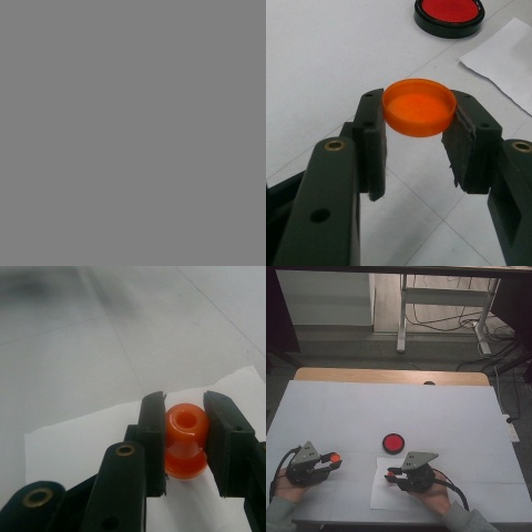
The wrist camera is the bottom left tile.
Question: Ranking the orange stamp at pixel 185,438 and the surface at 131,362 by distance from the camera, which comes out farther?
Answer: surface at 131,362

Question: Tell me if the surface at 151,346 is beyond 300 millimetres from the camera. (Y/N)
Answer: N

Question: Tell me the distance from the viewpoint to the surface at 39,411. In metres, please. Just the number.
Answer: 0.164

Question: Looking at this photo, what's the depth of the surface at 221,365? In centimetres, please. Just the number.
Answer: 16.5

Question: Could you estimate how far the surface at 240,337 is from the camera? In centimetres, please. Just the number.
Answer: 17.9

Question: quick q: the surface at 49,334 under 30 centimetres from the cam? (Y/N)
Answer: Y

